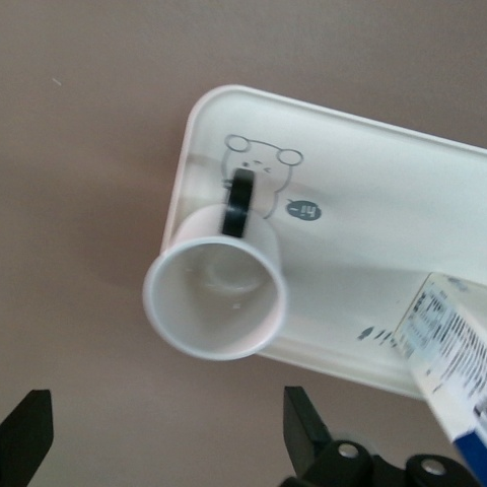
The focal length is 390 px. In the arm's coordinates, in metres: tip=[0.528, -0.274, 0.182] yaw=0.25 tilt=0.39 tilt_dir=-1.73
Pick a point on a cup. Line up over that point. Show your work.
Cup: pixel (217, 289)
Going straight down, the gripper lands at: (216, 227)
Error right in the image ≈ 0.002 m
Error up in the image ≈ -0.058 m
Image right, in the arm's axes = (cos(yaw), sin(yaw)) = (cos(0.25), sin(0.25)) = (0.969, 0.247)
Image up, in the arm's axes = (-sin(yaw), cos(yaw)) = (-0.247, 0.969)
Move = error right * image right + error up * image up = 0.002 * (0.969, 0.247) + (-0.058) * (-0.247, 0.969) = (0.016, -0.056) m
New position = tip + move = (0.528, -0.274) + (0.016, -0.056) = (0.544, -0.330) m
Distance to move = sqrt(0.016^2 + (-0.056)^2) = 0.058 m
Lined up before the move (within 0.02 m)? 0.058 >= 0.02, so no
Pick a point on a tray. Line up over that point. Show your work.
Tray: pixel (374, 193)
Going straight down, the gripper lands at: (216, 227)
Error right in the image ≈ 0.120 m
Error up in the image ≈ 0.034 m
Image right, in the arm's axes = (cos(yaw), sin(yaw)) = (cos(0.25), sin(0.25)) = (0.969, 0.247)
Image up, in the arm's axes = (-sin(yaw), cos(yaw)) = (-0.247, 0.969)
Move = error right * image right + error up * image up = 0.120 * (0.969, 0.247) + 0.034 * (-0.247, 0.969) = (0.108, 0.063) m
New position = tip + move = (0.528, -0.274) + (0.108, 0.063) = (0.636, -0.211) m
Distance to move = sqrt(0.108^2 + 0.063^2) = 0.125 m
Lined up before the move (within 0.02 m)? 0.125 >= 0.02, so no
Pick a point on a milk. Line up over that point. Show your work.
Milk: pixel (466, 360)
Going straight down, the gripper lands at: (216, 227)
Error right in the image ≈ 0.176 m
Error up in the image ≈ -0.055 m
Image right, in the arm's axes = (cos(yaw), sin(yaw)) = (cos(0.25), sin(0.25)) = (0.969, 0.247)
Image up, in the arm's axes = (-sin(yaw), cos(yaw)) = (-0.247, 0.969)
Move = error right * image right + error up * image up = 0.176 * (0.969, 0.247) + (-0.055) * (-0.247, 0.969) = (0.184, -0.010) m
New position = tip + move = (0.528, -0.274) + (0.184, -0.010) = (0.712, -0.284) m
Distance to move = sqrt(0.184^2 + (-0.010)^2) = 0.184 m
Lined up before the move (within 0.02 m)? 0.184 >= 0.02, so no
